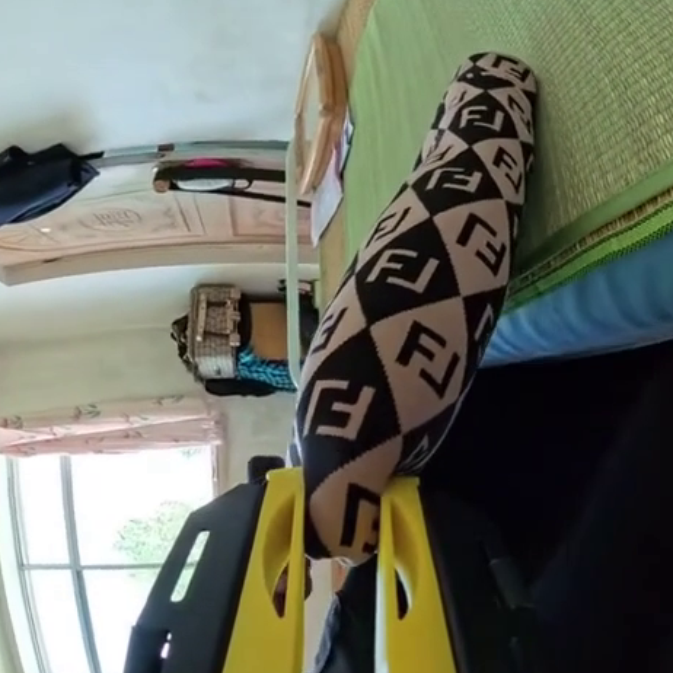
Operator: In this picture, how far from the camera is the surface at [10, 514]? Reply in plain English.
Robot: It's roughly 3.16 meters from the lens.
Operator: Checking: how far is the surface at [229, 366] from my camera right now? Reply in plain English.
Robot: Roughly 3.06 meters from the viewpoint.
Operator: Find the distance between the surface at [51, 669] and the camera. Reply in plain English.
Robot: About 2.81 meters.
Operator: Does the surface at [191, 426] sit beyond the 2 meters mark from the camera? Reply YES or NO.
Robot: YES
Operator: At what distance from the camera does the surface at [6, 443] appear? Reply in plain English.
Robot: About 3.12 meters from the camera.
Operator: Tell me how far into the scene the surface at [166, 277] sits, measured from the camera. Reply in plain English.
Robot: About 2.86 meters from the camera.
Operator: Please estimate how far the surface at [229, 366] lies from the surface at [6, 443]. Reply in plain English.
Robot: About 2.43 meters, straight-line.
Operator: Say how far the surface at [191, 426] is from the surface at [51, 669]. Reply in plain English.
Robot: Straight line: 3.36 meters.
